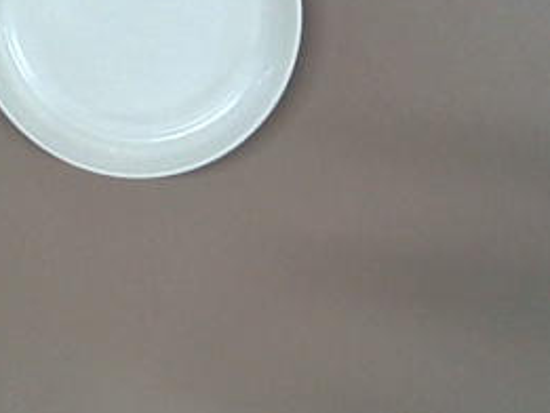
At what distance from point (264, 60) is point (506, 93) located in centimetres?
15.6

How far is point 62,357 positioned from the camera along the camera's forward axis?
1.900 feet

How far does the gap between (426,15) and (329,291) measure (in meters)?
0.195

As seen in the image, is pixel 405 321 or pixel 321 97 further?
pixel 405 321

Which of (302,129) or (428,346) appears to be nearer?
(302,129)

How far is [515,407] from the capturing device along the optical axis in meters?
0.603

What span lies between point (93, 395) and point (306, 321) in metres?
0.163

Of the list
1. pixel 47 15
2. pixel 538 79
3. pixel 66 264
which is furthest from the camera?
pixel 66 264

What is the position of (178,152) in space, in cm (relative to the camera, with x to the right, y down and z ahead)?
(-6.2, -3.5, 51.6)

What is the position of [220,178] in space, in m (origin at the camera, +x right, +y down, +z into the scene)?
(-0.036, -0.019, 0.536)

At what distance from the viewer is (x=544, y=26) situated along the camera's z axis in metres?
0.509

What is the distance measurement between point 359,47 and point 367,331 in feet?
0.652

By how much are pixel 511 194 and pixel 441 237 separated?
0.053 m

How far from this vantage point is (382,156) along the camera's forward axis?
21.07 inches

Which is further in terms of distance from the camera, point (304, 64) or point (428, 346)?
point (428, 346)

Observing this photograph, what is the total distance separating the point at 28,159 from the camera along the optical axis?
527 mm

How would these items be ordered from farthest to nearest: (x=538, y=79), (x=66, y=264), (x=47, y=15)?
1. (x=66, y=264)
2. (x=538, y=79)
3. (x=47, y=15)

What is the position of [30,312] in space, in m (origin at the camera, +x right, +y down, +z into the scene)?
(-0.171, 0.074, 0.566)

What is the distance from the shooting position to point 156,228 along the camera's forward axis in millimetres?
547

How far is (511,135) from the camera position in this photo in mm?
533

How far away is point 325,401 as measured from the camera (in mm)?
598

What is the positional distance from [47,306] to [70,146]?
0.124 metres

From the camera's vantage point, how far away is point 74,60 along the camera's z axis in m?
0.500
